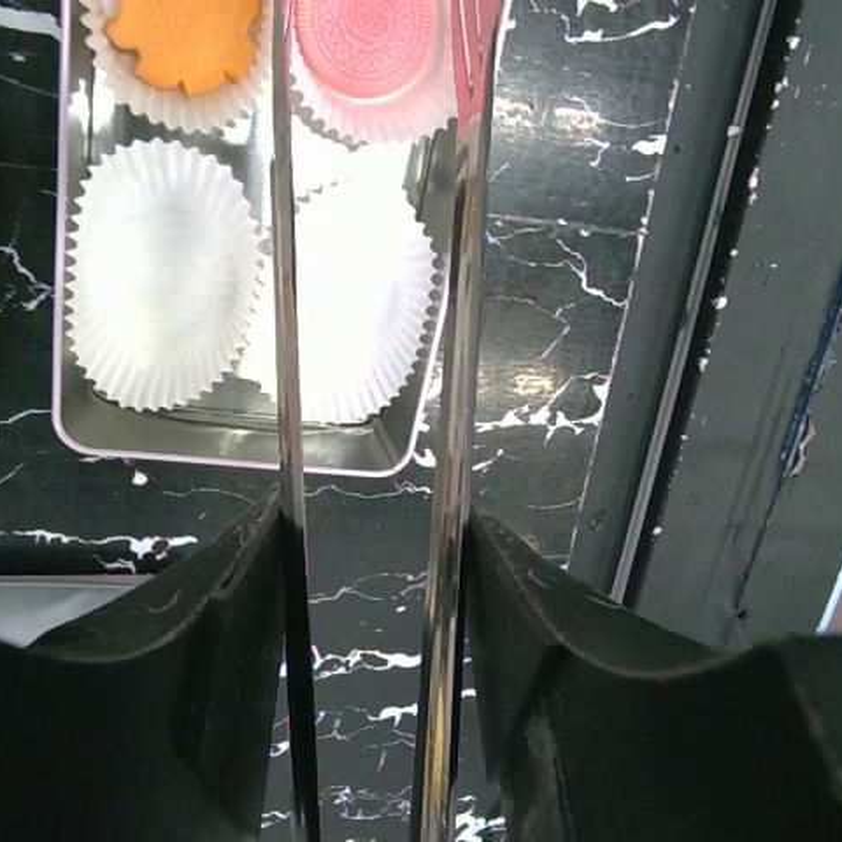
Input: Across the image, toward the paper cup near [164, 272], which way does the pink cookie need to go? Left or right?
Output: left
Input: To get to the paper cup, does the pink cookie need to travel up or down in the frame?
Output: down
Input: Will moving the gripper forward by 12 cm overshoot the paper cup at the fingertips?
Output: yes
